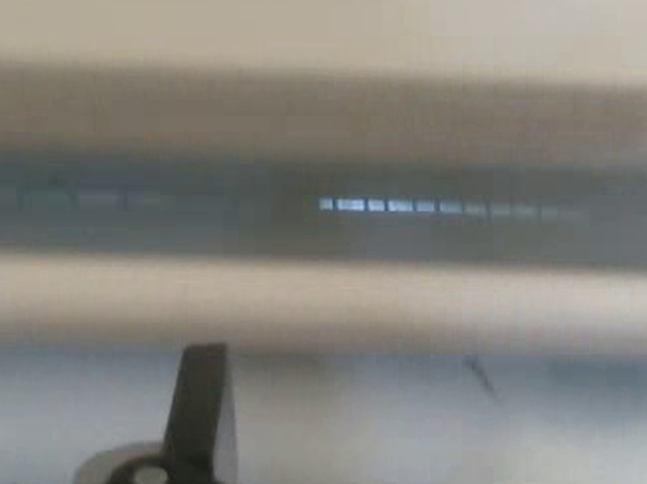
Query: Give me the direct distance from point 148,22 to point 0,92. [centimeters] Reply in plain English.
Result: Point 148,22 and point 0,92 sit about 4.1 centimetres from each other.
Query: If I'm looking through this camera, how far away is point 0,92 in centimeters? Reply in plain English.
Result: From the viewpoint of this photo, point 0,92 is 29.0 centimetres away.
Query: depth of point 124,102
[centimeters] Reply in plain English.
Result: The z-distance from the camera to point 124,102 is 29.5 centimetres.
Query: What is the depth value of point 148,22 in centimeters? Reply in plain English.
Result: The depth at point 148,22 is 28.5 centimetres.
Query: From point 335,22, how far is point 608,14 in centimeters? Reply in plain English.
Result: A straight line from point 335,22 to point 608,14 would be 6.8 centimetres long.
